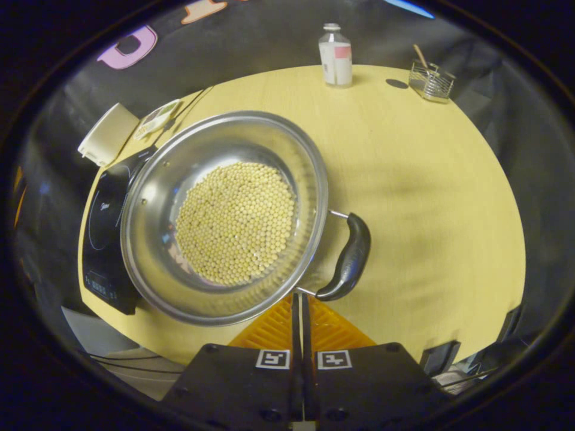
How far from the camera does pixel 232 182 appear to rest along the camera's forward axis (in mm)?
260

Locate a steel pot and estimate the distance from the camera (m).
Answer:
(157, 173), 0.227 m

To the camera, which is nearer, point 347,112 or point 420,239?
point 420,239

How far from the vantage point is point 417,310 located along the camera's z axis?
0.157 m

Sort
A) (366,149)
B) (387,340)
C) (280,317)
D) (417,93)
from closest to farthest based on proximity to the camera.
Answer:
(280,317)
(387,340)
(366,149)
(417,93)

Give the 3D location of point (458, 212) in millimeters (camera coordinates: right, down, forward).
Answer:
(228, -6, 182)

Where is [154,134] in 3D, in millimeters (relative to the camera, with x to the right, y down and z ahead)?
(-367, -250, 388)

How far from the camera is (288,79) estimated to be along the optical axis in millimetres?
364

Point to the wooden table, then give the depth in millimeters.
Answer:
(426, 197), 201 millimeters

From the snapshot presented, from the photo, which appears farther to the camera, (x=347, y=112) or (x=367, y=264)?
(x=347, y=112)

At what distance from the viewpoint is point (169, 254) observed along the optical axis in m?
0.230

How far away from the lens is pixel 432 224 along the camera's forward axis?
0.188 m

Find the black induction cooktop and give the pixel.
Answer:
(105, 227)

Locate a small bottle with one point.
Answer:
(335, 55)

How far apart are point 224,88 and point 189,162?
356 mm

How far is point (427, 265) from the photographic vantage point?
6.80 inches

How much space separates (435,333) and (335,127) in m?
0.363

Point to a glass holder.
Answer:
(431, 81)

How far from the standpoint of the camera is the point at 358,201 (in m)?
0.220

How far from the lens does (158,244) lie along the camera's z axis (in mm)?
227

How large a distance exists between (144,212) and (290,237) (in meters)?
0.213

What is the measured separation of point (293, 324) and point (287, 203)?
16.6cm
